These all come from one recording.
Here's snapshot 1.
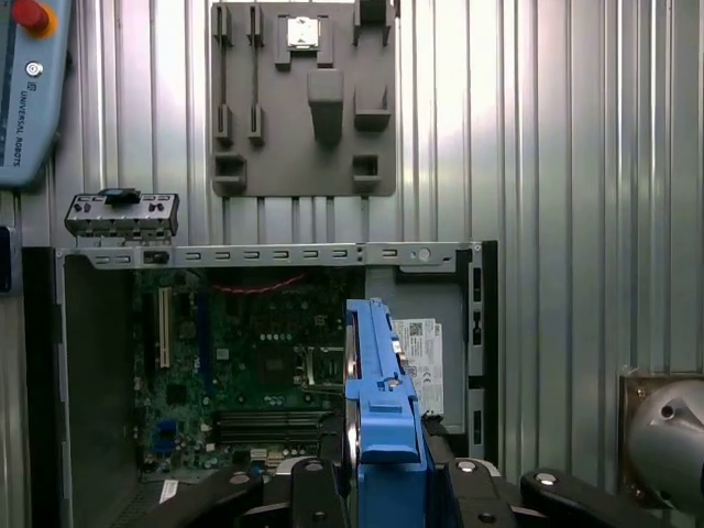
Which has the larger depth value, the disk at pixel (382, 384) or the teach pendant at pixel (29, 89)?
The teach pendant
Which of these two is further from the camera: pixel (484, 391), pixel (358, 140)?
Pixel (358, 140)
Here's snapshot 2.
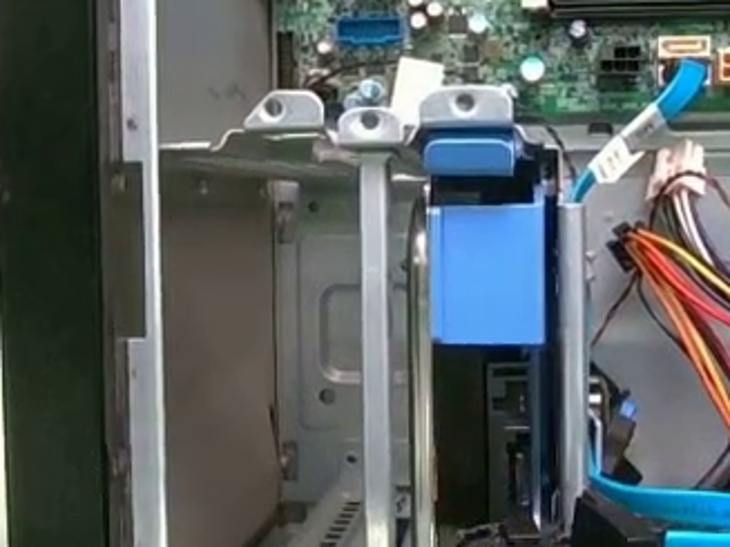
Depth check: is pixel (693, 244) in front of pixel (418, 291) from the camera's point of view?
No
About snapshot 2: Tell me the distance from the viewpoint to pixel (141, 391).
About 6.6 in
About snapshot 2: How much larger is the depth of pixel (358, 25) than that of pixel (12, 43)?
About 5.6 in
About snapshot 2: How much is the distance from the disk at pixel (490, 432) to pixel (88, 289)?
About 3.1 in
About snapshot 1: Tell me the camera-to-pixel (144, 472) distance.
About 19.0 in
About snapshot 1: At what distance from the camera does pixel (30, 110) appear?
About 17.8 in
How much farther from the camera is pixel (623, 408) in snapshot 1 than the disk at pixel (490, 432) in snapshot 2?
13.4 in
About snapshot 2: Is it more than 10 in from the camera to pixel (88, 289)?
No
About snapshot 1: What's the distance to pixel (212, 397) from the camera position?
About 19.0 in
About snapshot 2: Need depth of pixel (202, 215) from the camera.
About 10.1 in
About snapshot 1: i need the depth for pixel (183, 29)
About 19.4 in
